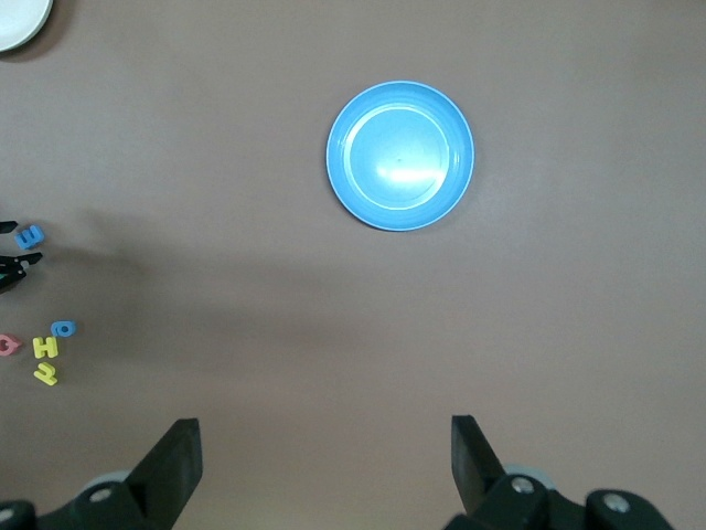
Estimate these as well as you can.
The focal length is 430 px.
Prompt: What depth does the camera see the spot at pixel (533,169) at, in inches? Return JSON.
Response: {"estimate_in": 23.1}

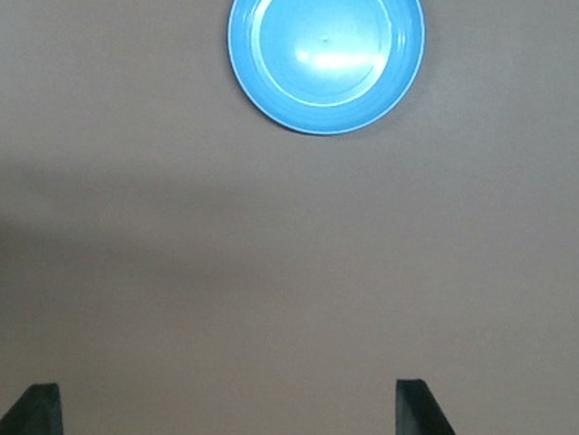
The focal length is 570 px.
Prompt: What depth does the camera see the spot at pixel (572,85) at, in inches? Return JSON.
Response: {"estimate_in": 23.3}

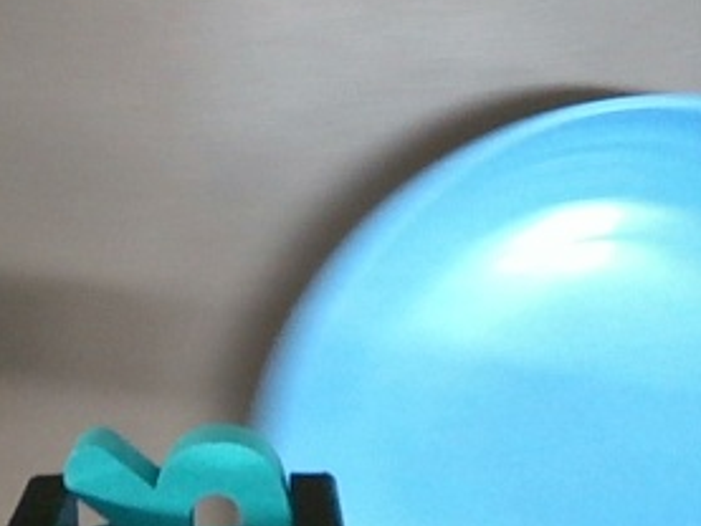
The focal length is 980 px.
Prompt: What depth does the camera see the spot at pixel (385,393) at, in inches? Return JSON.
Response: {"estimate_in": 10.4}

